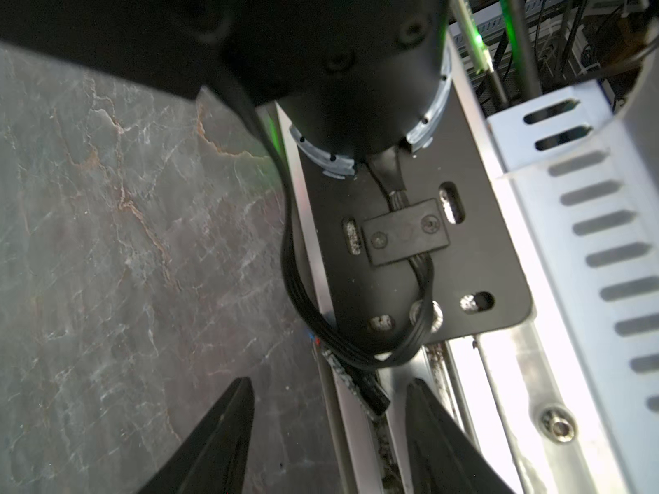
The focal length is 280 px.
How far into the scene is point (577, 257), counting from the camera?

9.7 centimetres

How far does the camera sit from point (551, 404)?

9.6 centimetres

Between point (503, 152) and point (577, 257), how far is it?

4.4 centimetres

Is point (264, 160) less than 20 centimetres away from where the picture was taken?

yep

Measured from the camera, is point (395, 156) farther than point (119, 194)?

nope

